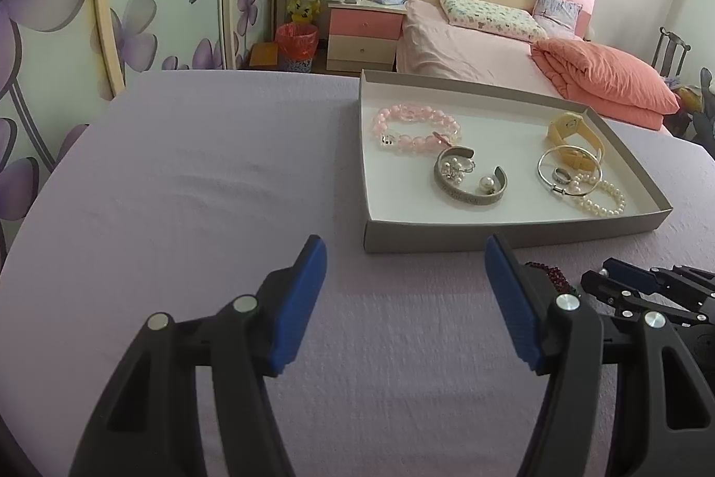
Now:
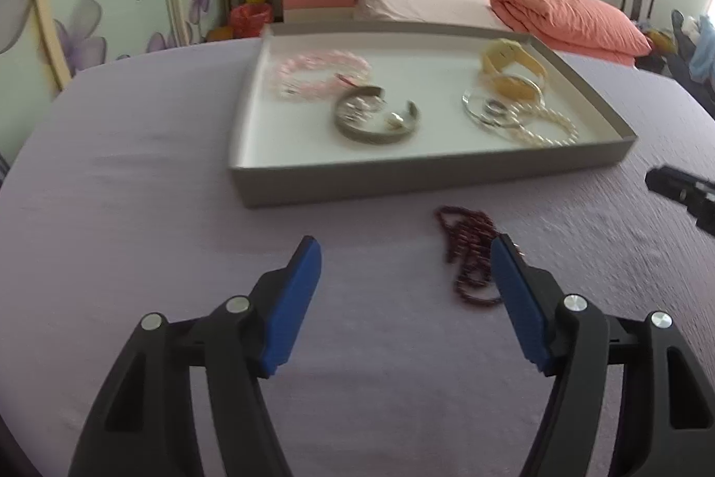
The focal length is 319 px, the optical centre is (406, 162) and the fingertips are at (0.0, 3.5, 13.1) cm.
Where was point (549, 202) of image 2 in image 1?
[603, 262]
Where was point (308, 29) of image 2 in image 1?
[397, 79]
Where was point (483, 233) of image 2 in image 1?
[559, 285]
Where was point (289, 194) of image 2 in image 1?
[411, 246]
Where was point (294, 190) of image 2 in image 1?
[417, 243]
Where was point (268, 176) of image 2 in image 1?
[397, 229]
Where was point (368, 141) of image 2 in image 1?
[467, 201]
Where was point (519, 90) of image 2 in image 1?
[581, 161]
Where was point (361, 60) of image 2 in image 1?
[450, 119]
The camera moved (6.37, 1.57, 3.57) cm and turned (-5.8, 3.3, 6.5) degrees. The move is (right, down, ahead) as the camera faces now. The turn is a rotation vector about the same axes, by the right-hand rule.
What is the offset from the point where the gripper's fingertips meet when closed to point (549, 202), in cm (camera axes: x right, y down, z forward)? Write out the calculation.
In image 1: (603, 262)
Lens distortion: too large to triangulate
Depth by eye ≈ 21.7 cm
Right of the camera ≈ 10.5 cm
Down from the camera ≈ 2.9 cm
From the fingertips = (right, down, depth) - fingertips = (10.5, 2.9, 21.7) - (0.0, 3.5, 13.1) = (10.5, -0.6, 8.6) cm
Between the fingers? no
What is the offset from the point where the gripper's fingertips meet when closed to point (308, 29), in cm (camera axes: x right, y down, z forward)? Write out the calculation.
In image 1: (397, 79)
Lens distortion: too large to triangulate
Depth by eye ≈ 30.4 cm
Right of the camera ≈ -10.4 cm
Down from the camera ≈ -14.0 cm
From the fingertips = (right, down, depth) - fingertips = (-10.4, -14.0, 30.4) - (0.0, 3.5, 13.1) = (-10.4, -17.5, 17.3) cm
Between the fingers? no
